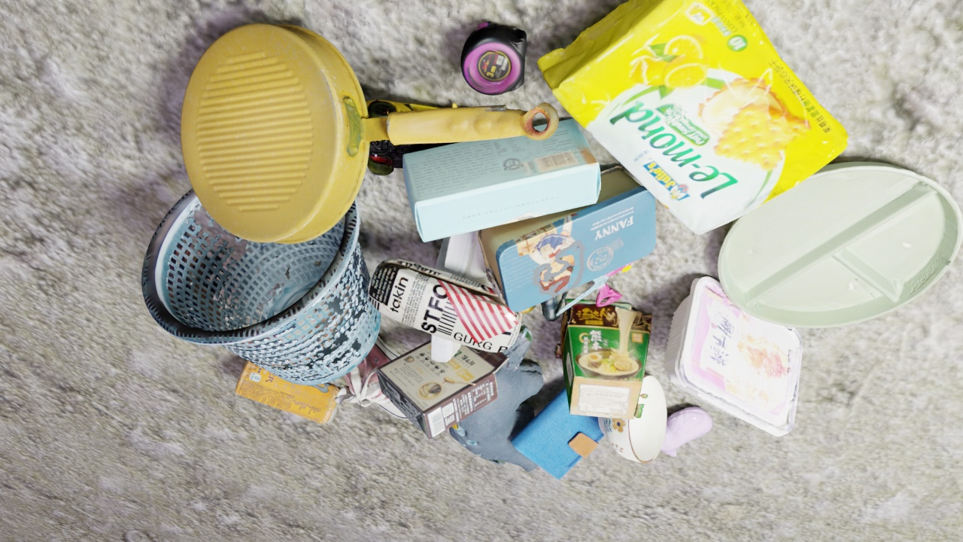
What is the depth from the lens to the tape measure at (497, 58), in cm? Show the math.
Edges: (492, 22), (492, 95)
True size across the view ≈ 6.4 cm
Apparent size = 95 - 22 = 73 px
Focal length ≈ 690 px
Depth = focal length × true size / apparent size = 690 × 6.4 / 73 = 60.5 cm
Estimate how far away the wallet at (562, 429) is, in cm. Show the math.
Edges: (542, 469), (594, 417)
True size across the view ≈ 10.2 cm
Apparent size = √((594 - 542)² + (469 - 417)²) = 74 px
Depth = focal length × true size / apparent size = 690 × 10.2 / 74 = 95.1 cm
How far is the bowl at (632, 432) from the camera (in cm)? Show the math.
Edges: (609, 442), (663, 391)
True size across the view ≈ 10.0 cm
Apparent size = √((663 - 609)² + (442 - 391)²) = 74 px
Depth = focal length × true size / apparent size = 690 × 10.0 / 74 = 93.2 cm
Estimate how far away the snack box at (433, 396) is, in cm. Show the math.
Edges: (398, 409), (502, 353)
True size across the view ≈ 14.4 cm
Apparent size = √((502 - 398)² + (409 - 353)²) = 118 px
Depth = focal length × true size / apparent size = 690 × 14.4 / 118 = 84.2 cm
